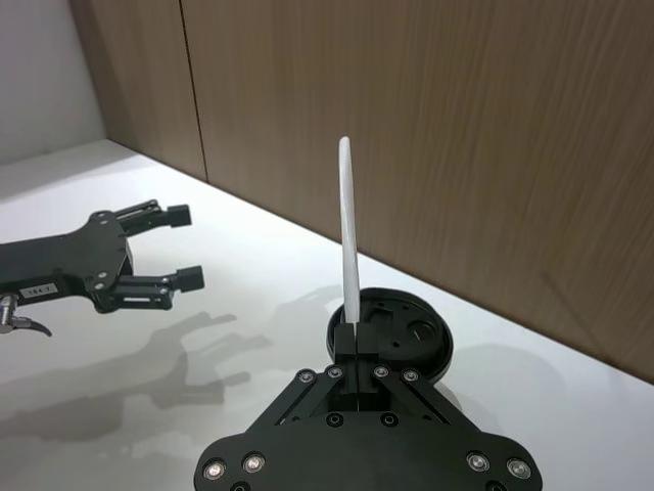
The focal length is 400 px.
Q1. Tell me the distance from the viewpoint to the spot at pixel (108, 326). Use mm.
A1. 404mm

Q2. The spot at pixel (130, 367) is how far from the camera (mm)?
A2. 365mm

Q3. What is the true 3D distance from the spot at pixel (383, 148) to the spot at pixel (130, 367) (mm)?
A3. 321mm

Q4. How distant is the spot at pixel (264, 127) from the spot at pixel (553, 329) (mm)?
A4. 399mm

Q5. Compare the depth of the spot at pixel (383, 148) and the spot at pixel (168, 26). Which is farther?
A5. the spot at pixel (168, 26)

